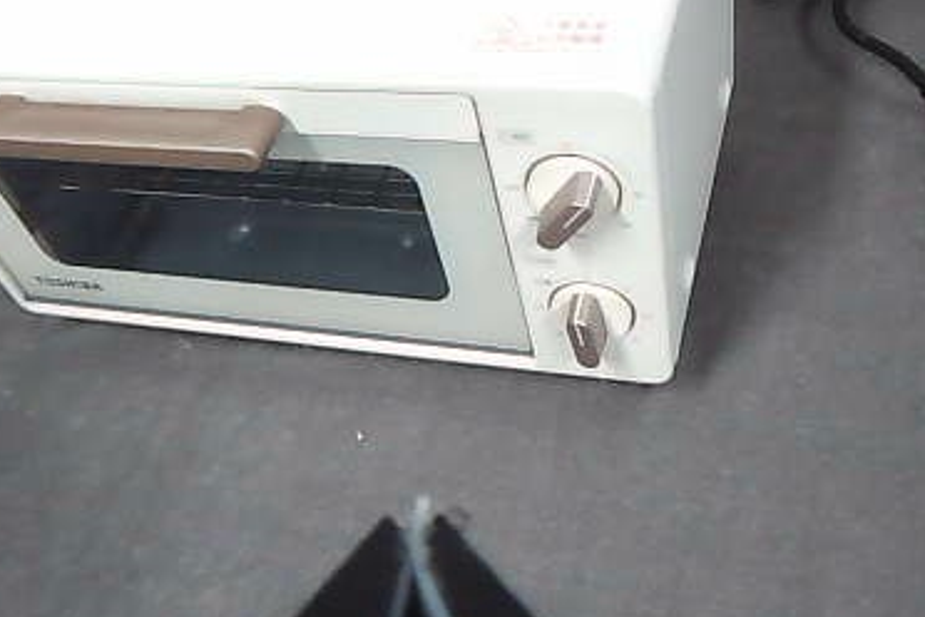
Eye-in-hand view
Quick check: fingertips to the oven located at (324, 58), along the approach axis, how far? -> In the gripper's forward direction, the gap from the tips to the oven located at (324, 58) measures 31.3 cm.
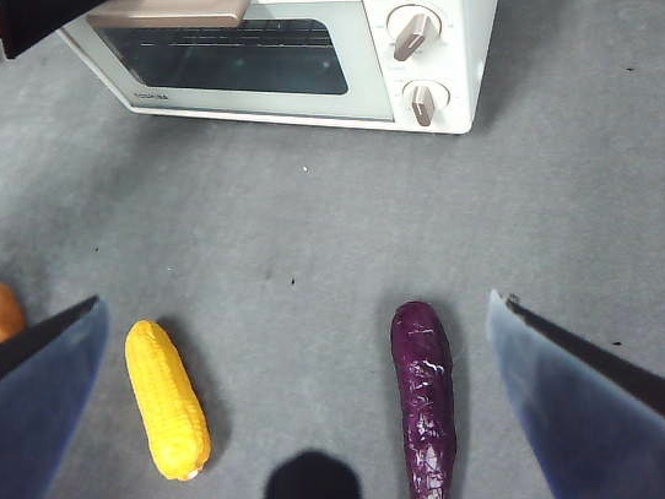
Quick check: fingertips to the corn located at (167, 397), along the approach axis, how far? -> In the gripper's forward direction, the gap from the tips to the corn located at (167, 397) measures 22.1 cm.
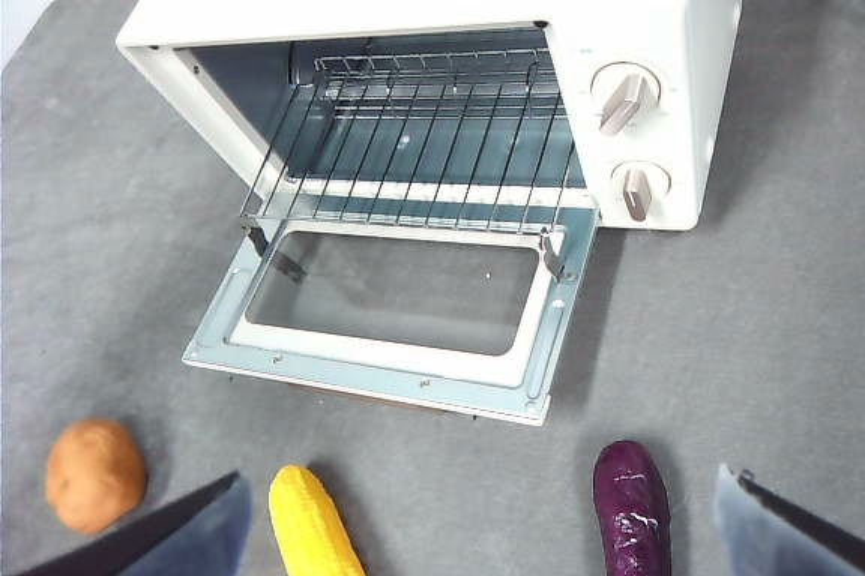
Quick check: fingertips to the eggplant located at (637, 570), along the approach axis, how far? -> In the gripper's forward direction, the gap from the tips to the eggplant located at (637, 570) measures 18.4 cm.
